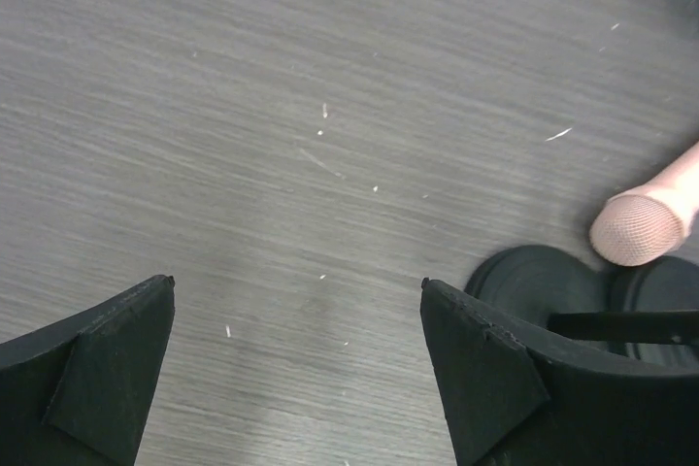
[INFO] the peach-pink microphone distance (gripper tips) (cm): 25.9
